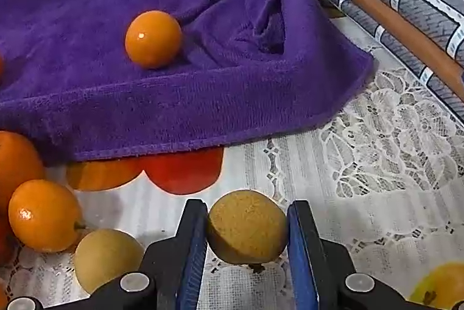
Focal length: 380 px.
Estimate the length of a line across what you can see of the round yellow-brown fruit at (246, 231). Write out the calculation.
Physical size ≈ 2.3 cm
Edge pixels: (243, 264), (252, 189)
Size in pixels = √((252 - 243)² + (264 - 189)²) = 76 px
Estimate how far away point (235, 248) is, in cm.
10.2
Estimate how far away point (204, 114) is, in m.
0.163
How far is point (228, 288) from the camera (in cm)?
12.7
